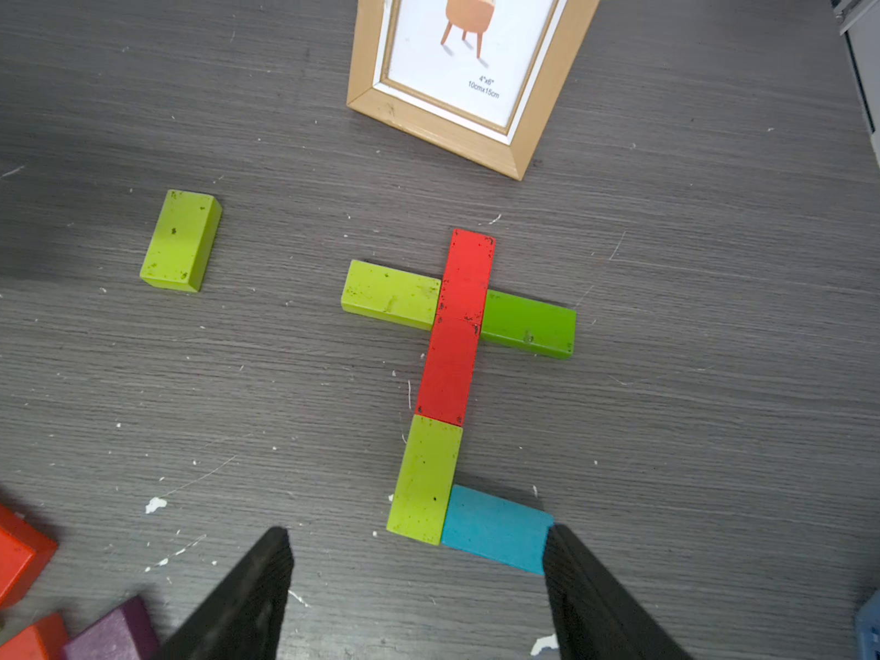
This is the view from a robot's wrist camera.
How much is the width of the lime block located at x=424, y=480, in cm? 2.9
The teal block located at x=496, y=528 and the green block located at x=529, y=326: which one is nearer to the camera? teal block
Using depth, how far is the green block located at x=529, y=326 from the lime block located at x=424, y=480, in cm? 10.5
